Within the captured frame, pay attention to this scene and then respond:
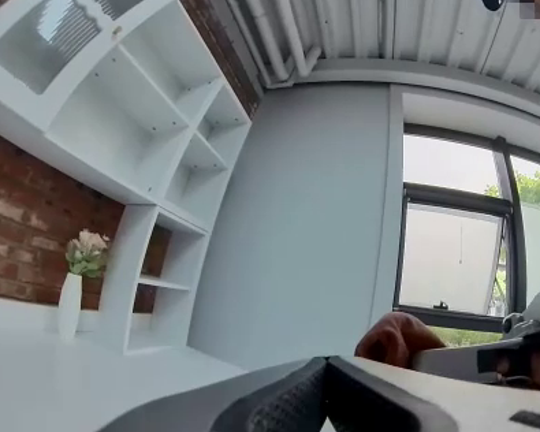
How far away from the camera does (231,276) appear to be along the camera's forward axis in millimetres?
1186

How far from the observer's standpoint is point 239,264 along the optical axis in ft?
3.926

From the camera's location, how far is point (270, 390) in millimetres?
58

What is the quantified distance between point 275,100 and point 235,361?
195.7cm

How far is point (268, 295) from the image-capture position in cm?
104.9

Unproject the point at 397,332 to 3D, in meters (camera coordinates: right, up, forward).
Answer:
(0.109, -0.102, 0.139)

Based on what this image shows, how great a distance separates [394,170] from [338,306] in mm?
855

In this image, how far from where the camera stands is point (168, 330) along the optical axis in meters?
0.832

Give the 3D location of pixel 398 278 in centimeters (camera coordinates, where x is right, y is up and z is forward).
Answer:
(77.3, -36.3, 104.9)

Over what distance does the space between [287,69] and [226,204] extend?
1110mm

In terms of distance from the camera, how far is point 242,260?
1200 millimetres

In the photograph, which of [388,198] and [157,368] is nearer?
[157,368]

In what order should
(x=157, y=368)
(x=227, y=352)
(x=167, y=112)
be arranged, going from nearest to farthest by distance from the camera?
(x=157, y=368), (x=167, y=112), (x=227, y=352)

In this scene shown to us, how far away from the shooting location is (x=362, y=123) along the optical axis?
4.312 ft

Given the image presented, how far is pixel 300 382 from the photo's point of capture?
2.57 inches

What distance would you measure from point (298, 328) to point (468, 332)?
3.726ft

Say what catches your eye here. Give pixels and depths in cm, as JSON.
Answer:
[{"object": "shelf", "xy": [177, 182], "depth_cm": 107.4}, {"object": "cloth", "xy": [395, 334], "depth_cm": 13.8}]

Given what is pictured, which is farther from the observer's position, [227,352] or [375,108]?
[375,108]
